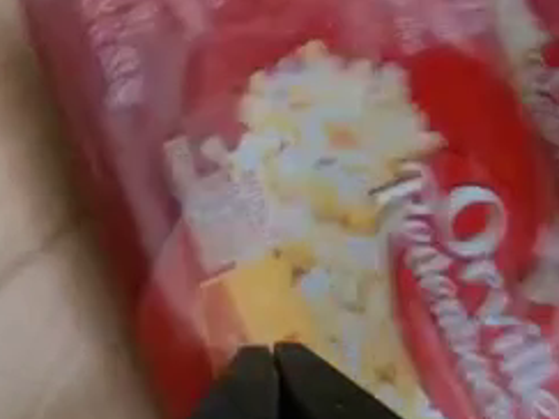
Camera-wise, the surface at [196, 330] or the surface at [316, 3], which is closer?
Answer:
the surface at [196, 330]
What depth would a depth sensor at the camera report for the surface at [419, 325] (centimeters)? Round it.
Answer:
13 cm
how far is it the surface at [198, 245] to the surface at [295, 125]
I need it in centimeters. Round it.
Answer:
3 cm
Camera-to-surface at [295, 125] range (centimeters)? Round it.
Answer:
12 cm
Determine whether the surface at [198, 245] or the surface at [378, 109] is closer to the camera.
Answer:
the surface at [198, 245]
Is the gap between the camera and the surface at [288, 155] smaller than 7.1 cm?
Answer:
no
